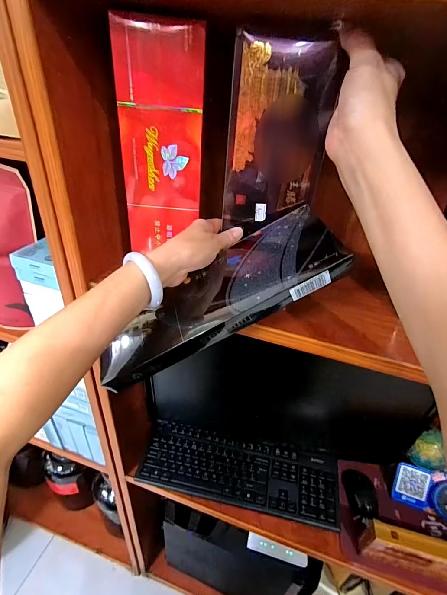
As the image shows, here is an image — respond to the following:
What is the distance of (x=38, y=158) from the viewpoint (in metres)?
0.32

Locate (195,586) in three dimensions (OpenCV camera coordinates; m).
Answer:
(-0.093, 0.975, 1.014)

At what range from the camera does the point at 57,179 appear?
323mm

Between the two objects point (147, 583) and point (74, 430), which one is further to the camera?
point (147, 583)

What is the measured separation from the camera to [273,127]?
30.8 centimetres

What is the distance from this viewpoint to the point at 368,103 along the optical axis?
0.23 m

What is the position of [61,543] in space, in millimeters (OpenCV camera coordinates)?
(-573, 871, 1062)

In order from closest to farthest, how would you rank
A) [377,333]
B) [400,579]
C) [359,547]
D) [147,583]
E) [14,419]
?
[14,419] → [377,333] → [400,579] → [359,547] → [147,583]

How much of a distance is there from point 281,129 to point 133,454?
68.1cm

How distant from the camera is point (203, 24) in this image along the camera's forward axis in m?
0.27

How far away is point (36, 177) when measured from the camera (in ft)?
1.08

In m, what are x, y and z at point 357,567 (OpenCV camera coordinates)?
(0.256, 0.515, 0.572)

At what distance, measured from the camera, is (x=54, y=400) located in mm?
249

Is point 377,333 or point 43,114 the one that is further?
point 377,333

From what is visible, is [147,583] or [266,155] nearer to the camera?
[266,155]

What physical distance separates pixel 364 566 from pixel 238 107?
2.593ft

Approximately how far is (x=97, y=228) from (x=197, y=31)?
244mm

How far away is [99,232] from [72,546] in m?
1.22

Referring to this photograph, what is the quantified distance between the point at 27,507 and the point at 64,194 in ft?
4.59

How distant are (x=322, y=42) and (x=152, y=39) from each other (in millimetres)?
154

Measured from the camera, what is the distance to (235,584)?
97.1 centimetres

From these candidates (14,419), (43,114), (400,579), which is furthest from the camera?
(400,579)

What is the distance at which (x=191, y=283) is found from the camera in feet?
1.15
